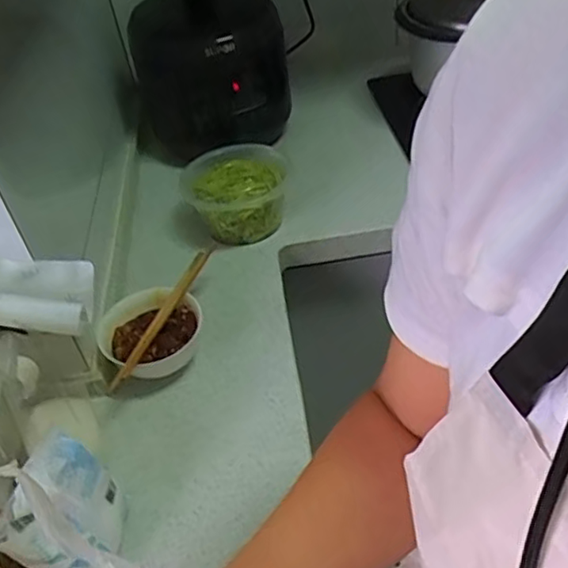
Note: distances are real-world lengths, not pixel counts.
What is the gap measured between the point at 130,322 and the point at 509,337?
602 mm

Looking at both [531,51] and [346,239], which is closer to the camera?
[531,51]

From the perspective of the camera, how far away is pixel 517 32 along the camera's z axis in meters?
0.225

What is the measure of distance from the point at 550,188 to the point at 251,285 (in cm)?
65.4

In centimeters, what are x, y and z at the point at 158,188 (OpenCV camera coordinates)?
(-23.8, -18.0, 112.5)

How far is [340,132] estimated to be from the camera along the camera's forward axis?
4.064 ft

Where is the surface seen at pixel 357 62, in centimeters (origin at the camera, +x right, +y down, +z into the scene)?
(15.3, -46.1, 124.8)

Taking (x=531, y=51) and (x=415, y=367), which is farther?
(x=415, y=367)

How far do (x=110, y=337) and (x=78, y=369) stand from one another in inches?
2.57

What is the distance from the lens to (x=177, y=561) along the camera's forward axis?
575 mm

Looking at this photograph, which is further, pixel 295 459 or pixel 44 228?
pixel 44 228

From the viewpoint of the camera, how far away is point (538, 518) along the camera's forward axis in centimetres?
21.8

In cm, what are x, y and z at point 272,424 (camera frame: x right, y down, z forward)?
(-1.3, 15.6, 67.3)

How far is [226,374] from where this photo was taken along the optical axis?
73.6 centimetres

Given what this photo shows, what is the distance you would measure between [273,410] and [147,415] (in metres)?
0.150

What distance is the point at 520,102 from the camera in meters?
0.224

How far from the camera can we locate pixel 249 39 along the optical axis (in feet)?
3.264

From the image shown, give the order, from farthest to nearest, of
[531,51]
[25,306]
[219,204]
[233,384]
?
[219,204], [233,384], [25,306], [531,51]

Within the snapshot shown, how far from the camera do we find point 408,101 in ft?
3.952

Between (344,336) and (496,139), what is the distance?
0.871 metres

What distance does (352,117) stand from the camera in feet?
4.107

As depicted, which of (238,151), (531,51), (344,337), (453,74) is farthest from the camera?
(344,337)

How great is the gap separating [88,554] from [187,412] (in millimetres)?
302
